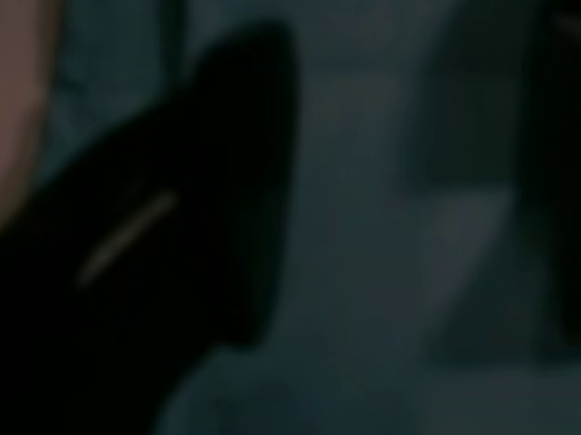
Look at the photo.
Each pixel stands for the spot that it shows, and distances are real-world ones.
The estimated distance from the spot at [323, 415] to the spot at [356, 105] is 76 mm.
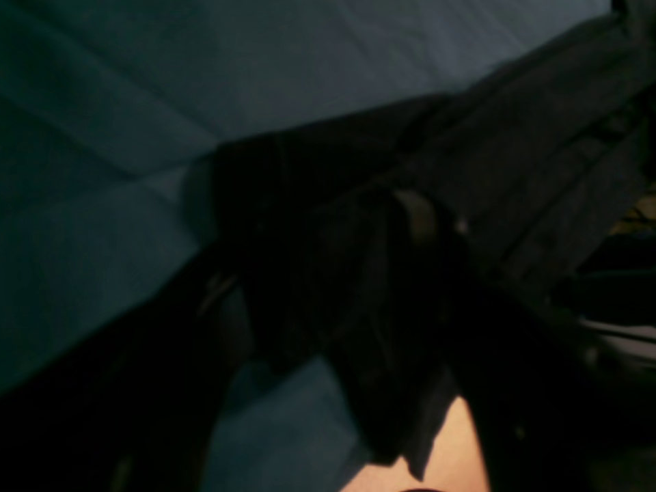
The estimated distance from the spot at [220, 73] to the spot at [456, 93] is 154 mm.
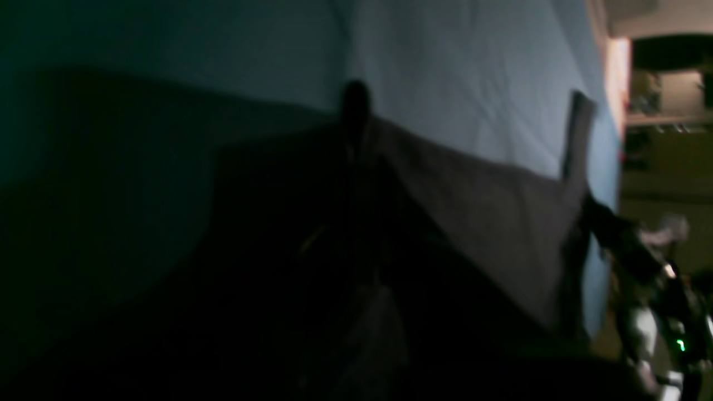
The estimated distance from the spot at [453, 116] to the spot at [565, 82] is 278 mm.
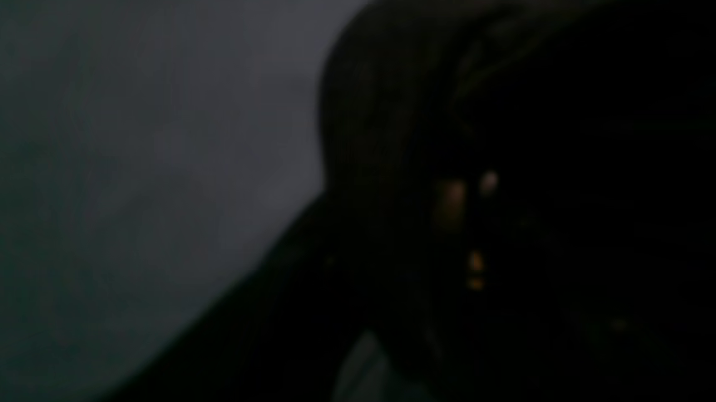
The estimated distance from the spot at [263, 69] to the spot at [323, 19] is 25 mm.
